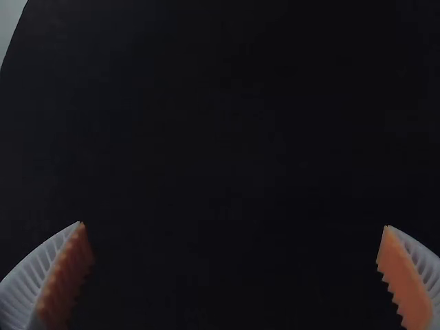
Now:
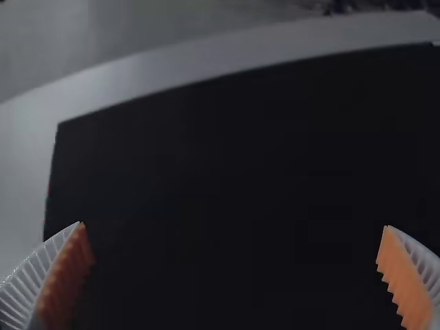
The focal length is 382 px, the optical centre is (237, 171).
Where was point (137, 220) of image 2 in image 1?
[142, 12]
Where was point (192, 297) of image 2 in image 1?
[214, 106]
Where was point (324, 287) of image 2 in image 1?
[410, 116]
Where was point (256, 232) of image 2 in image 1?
[310, 31]
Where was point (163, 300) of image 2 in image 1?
[167, 110]
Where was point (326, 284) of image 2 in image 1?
[412, 113]
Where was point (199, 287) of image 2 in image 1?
[227, 92]
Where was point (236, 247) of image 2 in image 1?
[284, 46]
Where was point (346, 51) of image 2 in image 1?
out of view
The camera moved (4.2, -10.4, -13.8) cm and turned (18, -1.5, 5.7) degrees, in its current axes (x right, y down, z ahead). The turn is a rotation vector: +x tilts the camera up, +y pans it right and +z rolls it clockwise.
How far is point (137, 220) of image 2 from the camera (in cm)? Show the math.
In image 1: (142, 12)
Lens distortion: too large to triangulate
Depth ≈ 50.5 cm
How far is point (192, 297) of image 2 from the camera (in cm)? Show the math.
In image 1: (214, 106)
Lens distortion: too large to triangulate
Depth ≈ 41.6 cm
